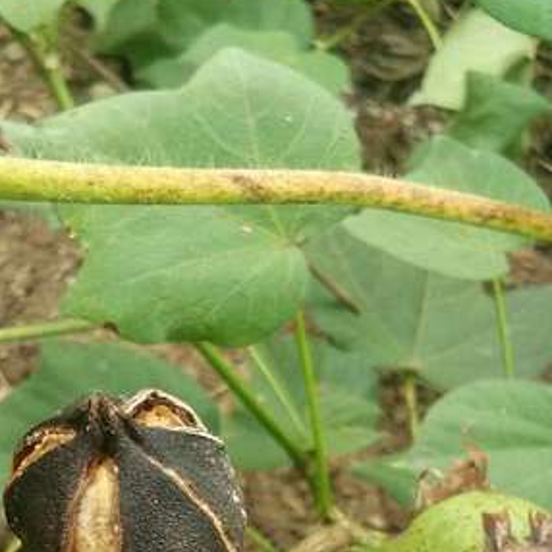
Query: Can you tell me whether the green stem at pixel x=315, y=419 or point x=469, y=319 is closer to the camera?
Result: The green stem at pixel x=315, y=419.
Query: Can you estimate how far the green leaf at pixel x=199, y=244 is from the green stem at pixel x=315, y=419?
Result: 0.066 meters.
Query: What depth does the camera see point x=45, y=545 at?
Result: 0.425 meters.
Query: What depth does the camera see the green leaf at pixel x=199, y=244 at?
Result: 0.508 meters.
